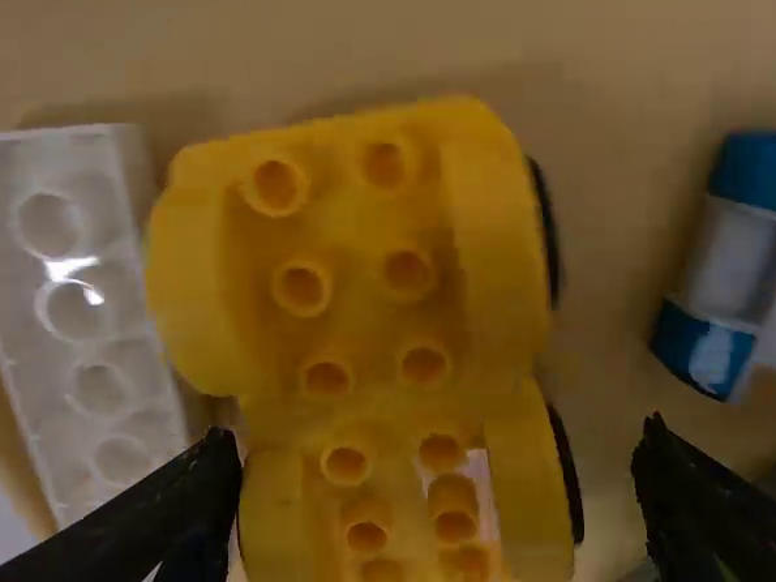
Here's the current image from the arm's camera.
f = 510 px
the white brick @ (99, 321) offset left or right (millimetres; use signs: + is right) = -59
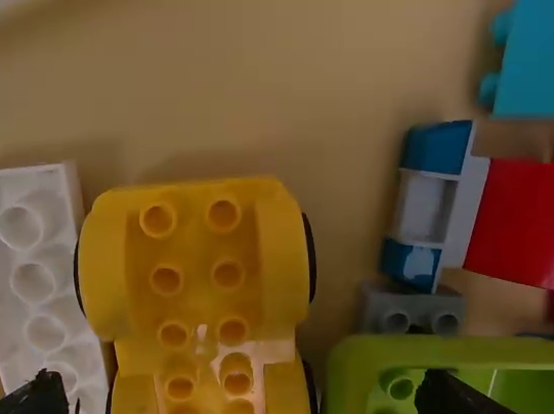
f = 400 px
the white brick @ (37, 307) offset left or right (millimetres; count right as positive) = -57
